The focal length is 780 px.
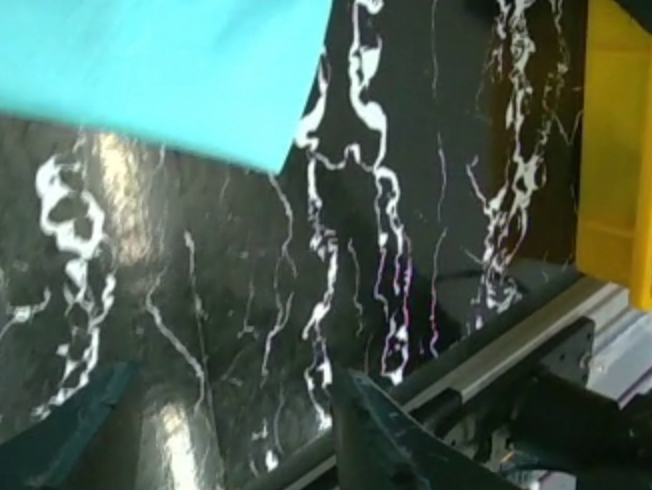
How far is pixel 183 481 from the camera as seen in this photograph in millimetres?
373

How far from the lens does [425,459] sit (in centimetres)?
10.0

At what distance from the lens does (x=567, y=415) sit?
554mm

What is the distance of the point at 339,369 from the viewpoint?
0.440 meters

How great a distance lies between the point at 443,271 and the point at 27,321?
27.4 cm

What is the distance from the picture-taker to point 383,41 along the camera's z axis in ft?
1.299

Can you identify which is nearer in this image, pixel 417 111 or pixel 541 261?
pixel 417 111

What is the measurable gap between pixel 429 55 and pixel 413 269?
12.2 centimetres

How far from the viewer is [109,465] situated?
0.115 meters

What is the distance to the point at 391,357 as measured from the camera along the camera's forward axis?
0.473 metres

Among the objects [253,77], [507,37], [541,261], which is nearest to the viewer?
[253,77]

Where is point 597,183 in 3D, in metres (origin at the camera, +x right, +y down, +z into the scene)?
(0.188, -0.043, 0.567)

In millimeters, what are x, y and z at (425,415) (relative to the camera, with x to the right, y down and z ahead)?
(64, 112, 517)

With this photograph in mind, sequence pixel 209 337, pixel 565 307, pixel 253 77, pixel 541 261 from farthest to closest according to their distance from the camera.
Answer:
pixel 565 307 → pixel 541 261 → pixel 209 337 → pixel 253 77

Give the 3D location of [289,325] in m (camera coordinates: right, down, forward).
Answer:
(-0.019, 0.041, 0.400)

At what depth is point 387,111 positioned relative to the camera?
1.353 feet

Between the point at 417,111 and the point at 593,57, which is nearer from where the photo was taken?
the point at 417,111

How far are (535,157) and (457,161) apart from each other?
8.8 cm

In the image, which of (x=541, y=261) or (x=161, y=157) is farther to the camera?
(x=541, y=261)

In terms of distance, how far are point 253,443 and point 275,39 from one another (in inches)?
8.22

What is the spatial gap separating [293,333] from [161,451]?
9.2 centimetres

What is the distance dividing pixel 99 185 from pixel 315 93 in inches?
4.73

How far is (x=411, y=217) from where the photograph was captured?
1.481ft
